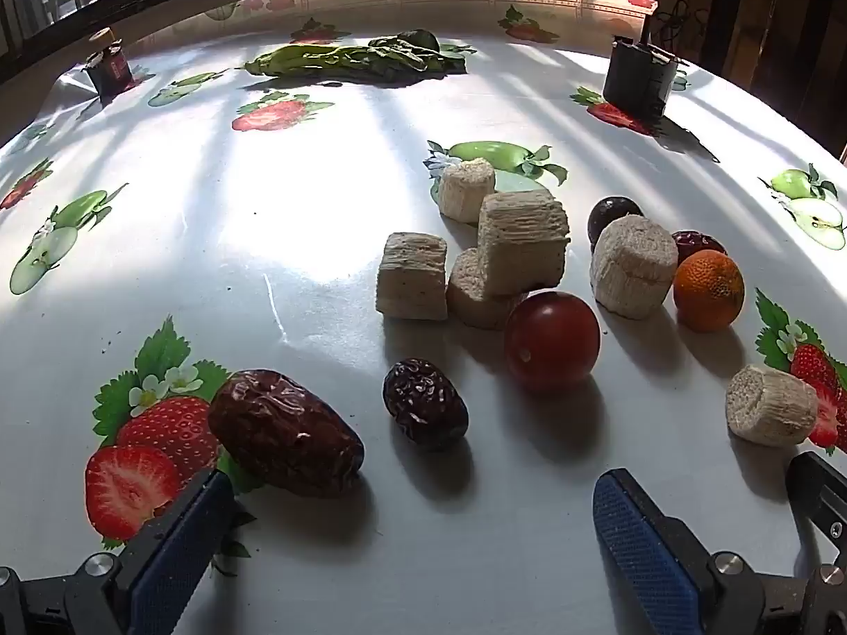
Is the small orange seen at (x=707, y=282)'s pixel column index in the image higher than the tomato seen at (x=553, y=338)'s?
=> Yes.
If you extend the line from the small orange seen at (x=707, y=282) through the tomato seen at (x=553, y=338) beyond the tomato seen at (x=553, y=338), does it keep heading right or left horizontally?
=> Left.
